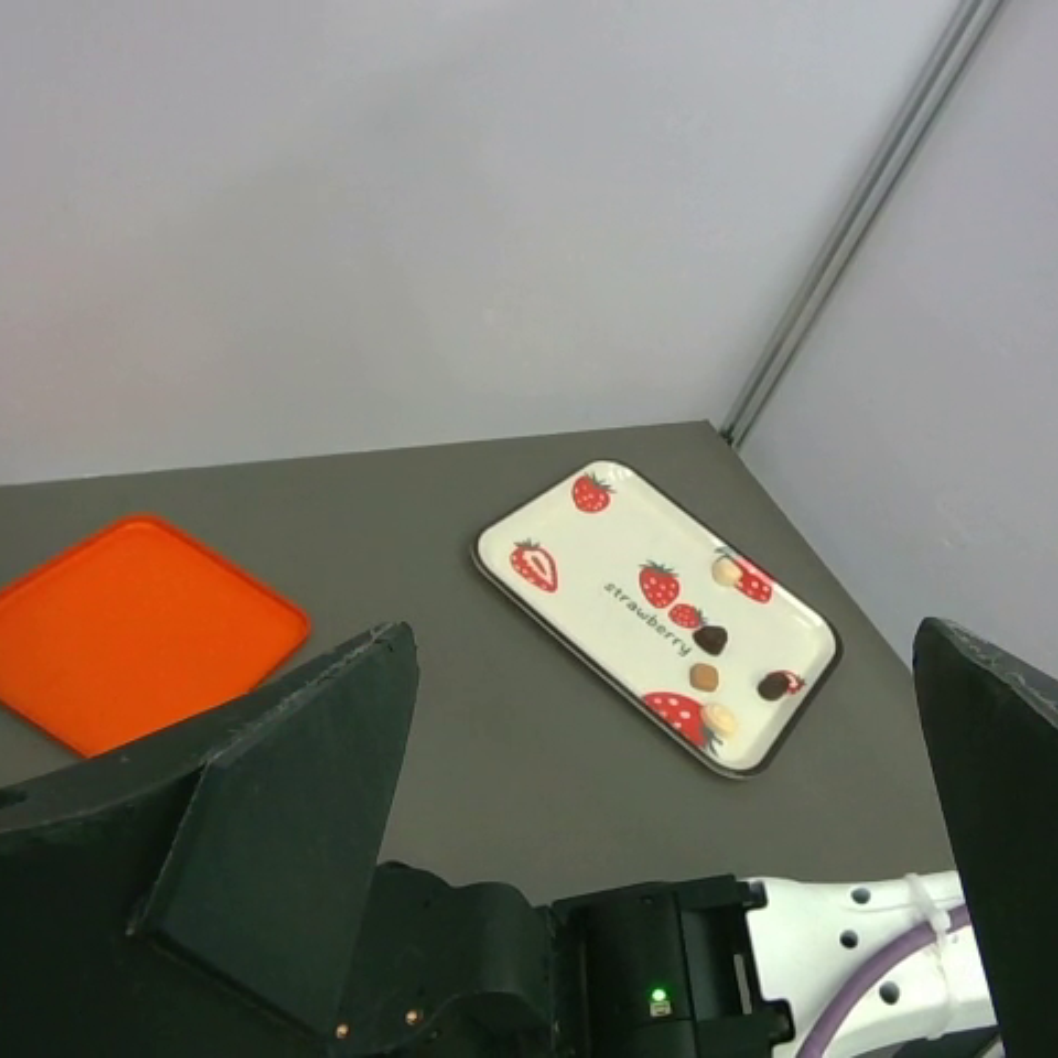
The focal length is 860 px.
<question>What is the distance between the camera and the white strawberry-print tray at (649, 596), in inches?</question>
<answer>about 35.1 inches</answer>
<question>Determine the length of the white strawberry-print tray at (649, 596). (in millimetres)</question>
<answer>about 351 millimetres</answer>
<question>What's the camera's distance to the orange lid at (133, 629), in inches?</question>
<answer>about 25.6 inches</answer>
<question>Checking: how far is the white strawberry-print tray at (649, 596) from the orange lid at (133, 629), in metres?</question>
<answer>about 0.459 metres</answer>
